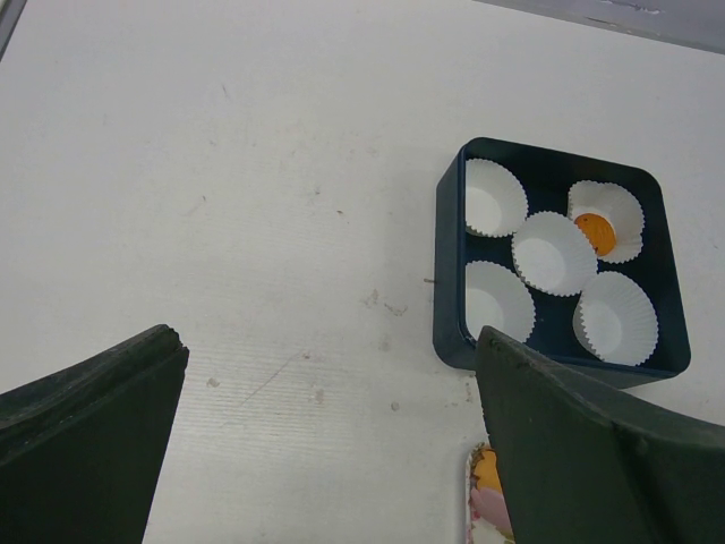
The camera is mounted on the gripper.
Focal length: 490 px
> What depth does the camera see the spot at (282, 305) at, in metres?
0.383 metres
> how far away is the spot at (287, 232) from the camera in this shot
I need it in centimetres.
40.7 centimetres
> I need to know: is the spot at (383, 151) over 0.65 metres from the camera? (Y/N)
N
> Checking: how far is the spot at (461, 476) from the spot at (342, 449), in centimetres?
9.1 centimetres
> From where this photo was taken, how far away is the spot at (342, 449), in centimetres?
35.1 centimetres
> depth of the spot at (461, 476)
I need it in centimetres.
36.2 centimetres
